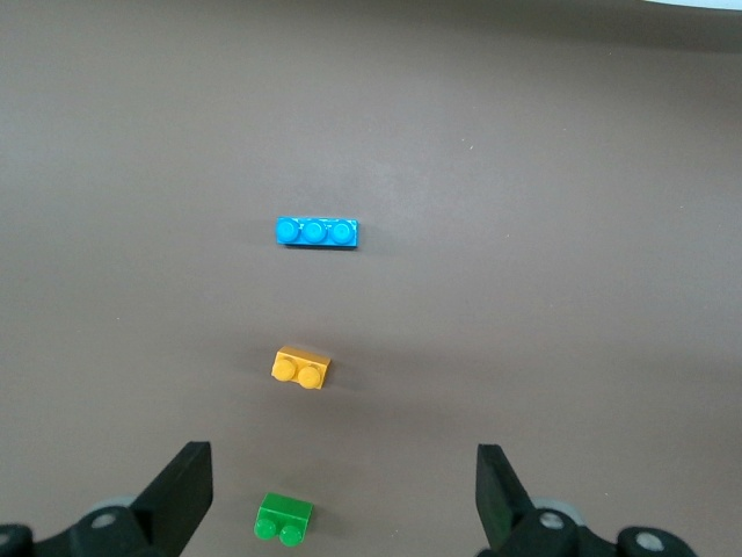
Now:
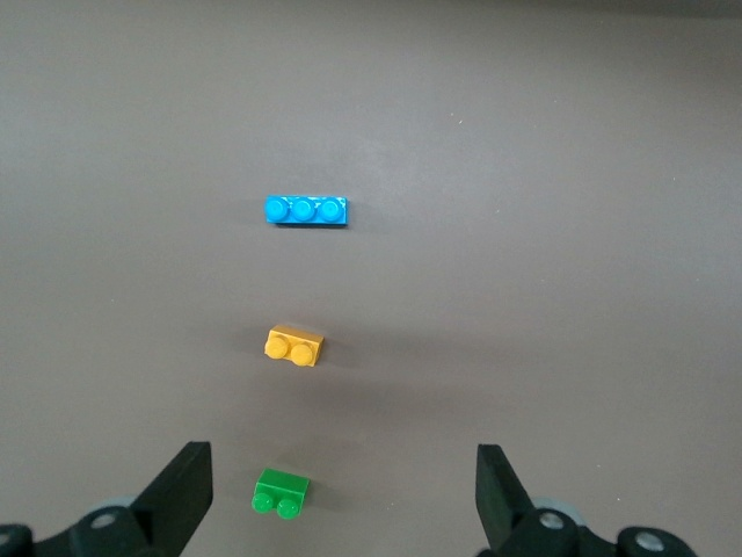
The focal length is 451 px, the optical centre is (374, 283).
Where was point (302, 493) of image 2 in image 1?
[305, 519]
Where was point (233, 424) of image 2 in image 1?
[237, 446]
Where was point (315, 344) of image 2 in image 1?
[323, 366]
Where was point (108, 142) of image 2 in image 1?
[120, 160]
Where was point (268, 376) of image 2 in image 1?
[273, 398]
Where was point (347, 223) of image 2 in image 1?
[357, 245]
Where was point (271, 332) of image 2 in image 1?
[279, 354]
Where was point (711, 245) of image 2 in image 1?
[719, 273]
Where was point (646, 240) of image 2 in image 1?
[654, 267]
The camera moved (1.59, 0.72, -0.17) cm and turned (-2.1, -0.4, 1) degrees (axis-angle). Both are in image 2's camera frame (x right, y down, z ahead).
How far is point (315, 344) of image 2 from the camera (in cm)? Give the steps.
Match in image 1: (323, 366)
Lens distortion: small
With the camera's turn undone = (323, 366) rotated by (2.1, 0.4, -1) degrees = (328, 350)
Parallax in x = 328 - 315 = 13 px
Pixels from centre = 328 - 374 = -46 px
Depth = (focal length * move right - pixels from centre * move ahead) / parallax = (451 * 1.59 - (-46) * (-0.17)) / 13 = (717.09 - 7.82) / 13 = 709.27 / 13 = 54.6 cm
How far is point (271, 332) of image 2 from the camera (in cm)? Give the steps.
Match in image 1: (279, 354)
Lens distortion: small
With the camera's turn undone = (279, 354) rotated by (2.1, 0.4, -1) degrees = (284, 339)
Parallax in x = 284 - 271 = 13 px
Pixels from centre = 284 - 374 = -90 px
Depth = (focal length * move right - pixels from centre * move ahead) / parallax = (451 * 1.59 - (-90) * (-0.17)) / 13 = (717.09 - 15.3) / 13 = 701.79 / 13 = 54.0 cm
